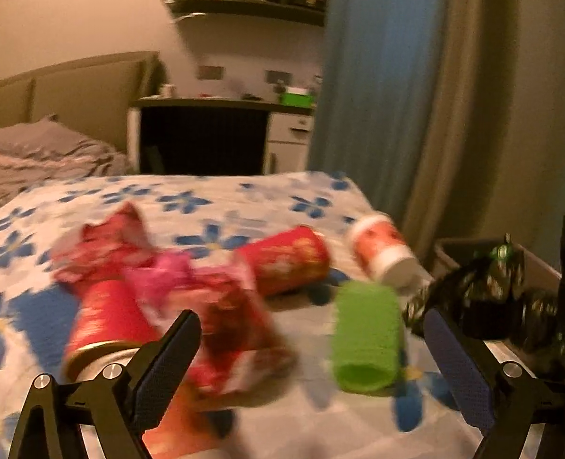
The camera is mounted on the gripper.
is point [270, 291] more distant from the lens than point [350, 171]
no
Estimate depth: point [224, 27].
around 152.9 cm
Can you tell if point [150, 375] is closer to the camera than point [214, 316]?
yes
